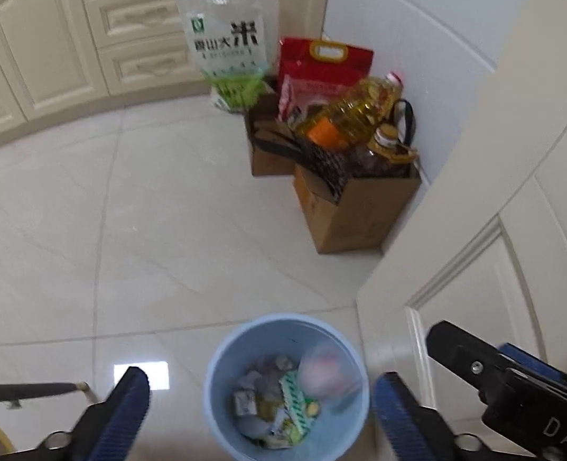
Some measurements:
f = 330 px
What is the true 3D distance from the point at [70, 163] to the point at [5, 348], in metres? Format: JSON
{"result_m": 0.627}
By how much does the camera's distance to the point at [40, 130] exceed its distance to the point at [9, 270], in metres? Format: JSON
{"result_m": 0.291}
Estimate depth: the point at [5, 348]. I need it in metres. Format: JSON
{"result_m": 0.623}
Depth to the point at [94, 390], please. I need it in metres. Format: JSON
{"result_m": 0.611}
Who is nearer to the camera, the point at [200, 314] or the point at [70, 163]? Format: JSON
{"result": "point at [200, 314]"}
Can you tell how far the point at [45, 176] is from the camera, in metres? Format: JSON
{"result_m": 0.904}
